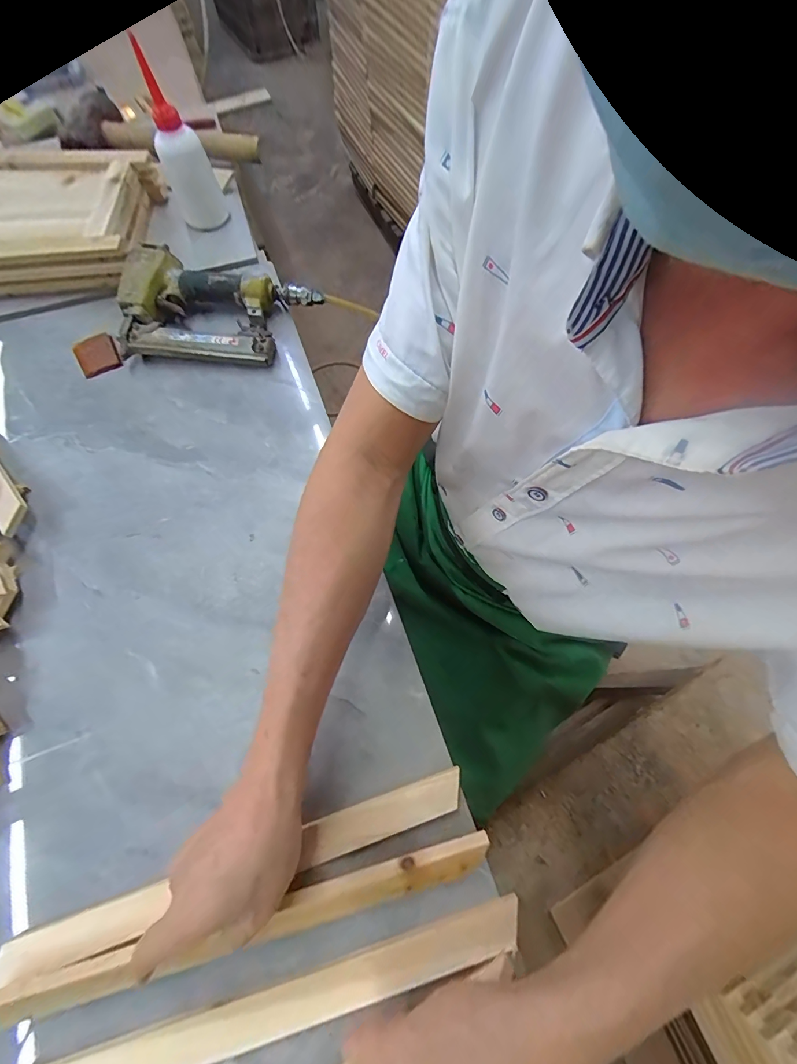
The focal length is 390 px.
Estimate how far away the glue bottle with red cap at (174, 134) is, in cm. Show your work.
Edges: (127, 29), (213, 230)
Real size ≈ 29.3 cm
Size in the image = √((213 − 127)² + (230 − 29)²) = 219 px
Distance = focal length × real size / size in the image = 390 × 29.3 / 219 = 52.2 cm
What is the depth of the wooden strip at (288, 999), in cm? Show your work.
Edges: (56, 1063), (514, 895)
Real size ≈ 32.7 cm
Size in the image = √((514 − 56)² + (1063 − 895)²) = 488 px
Distance = focal length × real size / size in the image = 390 × 32.7 / 488 = 26.1 cm
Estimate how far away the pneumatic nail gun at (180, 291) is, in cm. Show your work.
Edges: (116, 292), (322, 305)
Real size ≈ 25.4 cm
Size in the image = √((322 − 116)² + (305 − 292)²) = 206 px
Distance = focal length × real size / size in the image = 390 × 25.4 / 206 = 48.1 cm
